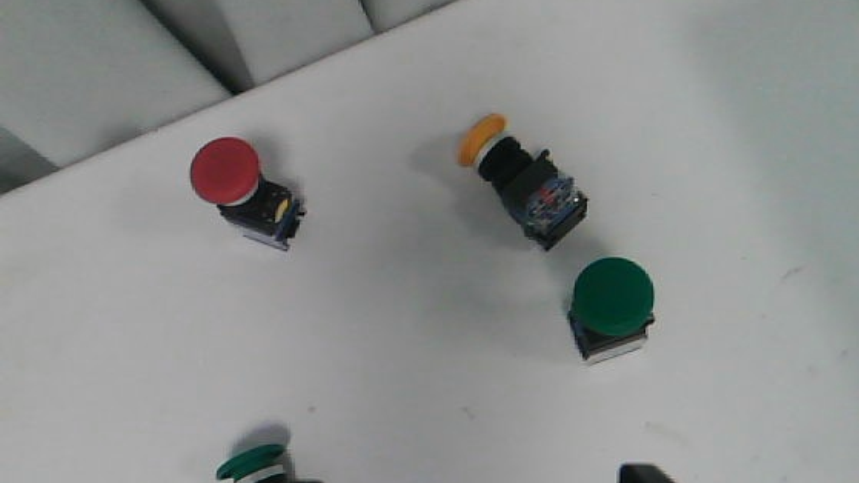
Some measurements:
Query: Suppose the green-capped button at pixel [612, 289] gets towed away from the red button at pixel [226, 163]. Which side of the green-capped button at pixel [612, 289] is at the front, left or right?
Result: Right.
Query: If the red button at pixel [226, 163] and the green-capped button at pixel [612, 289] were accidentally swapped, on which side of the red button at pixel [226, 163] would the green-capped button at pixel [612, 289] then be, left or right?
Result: Left.
